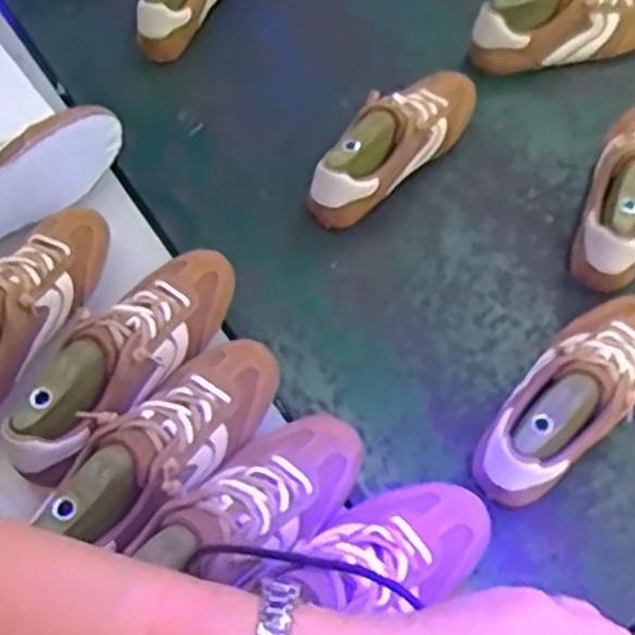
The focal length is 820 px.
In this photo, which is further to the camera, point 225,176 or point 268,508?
point 225,176

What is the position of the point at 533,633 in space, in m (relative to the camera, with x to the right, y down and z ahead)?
(0.081, 0.119, 0.315)

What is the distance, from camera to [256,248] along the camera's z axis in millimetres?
815

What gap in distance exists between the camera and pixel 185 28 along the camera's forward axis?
950 millimetres

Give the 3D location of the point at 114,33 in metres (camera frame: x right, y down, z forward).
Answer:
(-0.243, -0.340, 0.973)

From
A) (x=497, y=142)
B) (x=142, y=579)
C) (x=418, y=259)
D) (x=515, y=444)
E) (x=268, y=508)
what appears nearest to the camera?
(x=142, y=579)

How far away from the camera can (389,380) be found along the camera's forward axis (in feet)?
2.413

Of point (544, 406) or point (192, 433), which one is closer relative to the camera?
point (192, 433)

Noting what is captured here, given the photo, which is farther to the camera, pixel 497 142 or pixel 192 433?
pixel 497 142

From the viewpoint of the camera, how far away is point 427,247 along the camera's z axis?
81.8 cm

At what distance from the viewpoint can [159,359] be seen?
24.36 inches

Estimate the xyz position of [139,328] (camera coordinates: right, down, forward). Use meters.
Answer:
(-0.135, 0.008, 0.612)

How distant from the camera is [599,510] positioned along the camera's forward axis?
26.71 inches

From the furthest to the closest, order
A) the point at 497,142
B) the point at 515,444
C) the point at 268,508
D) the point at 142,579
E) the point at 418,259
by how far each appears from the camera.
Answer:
the point at 497,142
the point at 418,259
the point at 515,444
the point at 268,508
the point at 142,579

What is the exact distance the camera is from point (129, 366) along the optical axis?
1.947 feet

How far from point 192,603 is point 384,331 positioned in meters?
0.480

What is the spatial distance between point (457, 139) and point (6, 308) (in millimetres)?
504

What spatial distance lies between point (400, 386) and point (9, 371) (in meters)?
0.333

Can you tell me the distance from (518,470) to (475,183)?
1.160 ft

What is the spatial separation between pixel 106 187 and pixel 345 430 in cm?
35.0

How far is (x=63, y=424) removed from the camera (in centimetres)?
57.6

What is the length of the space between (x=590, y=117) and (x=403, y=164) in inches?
9.84

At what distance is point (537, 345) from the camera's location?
762 millimetres
